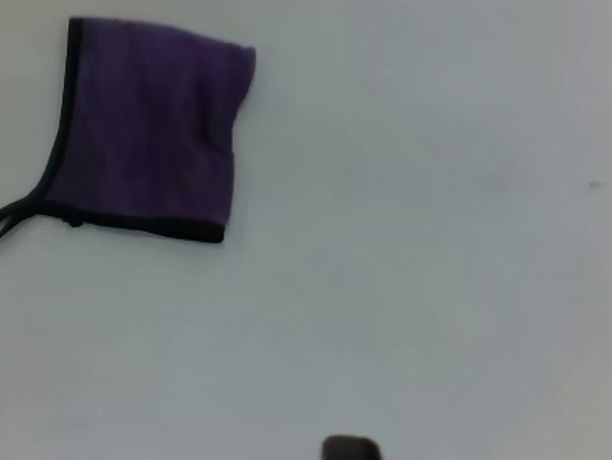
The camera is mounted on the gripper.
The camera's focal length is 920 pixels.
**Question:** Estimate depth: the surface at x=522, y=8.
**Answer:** roughly 61.1 cm

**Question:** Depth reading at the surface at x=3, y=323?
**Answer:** roughly 49.5 cm

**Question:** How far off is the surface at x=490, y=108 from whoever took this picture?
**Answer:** roughly 58.1 cm

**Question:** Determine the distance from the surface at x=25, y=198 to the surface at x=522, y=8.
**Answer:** roughly 33.6 cm

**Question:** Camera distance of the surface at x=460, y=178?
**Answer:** roughly 56.2 cm

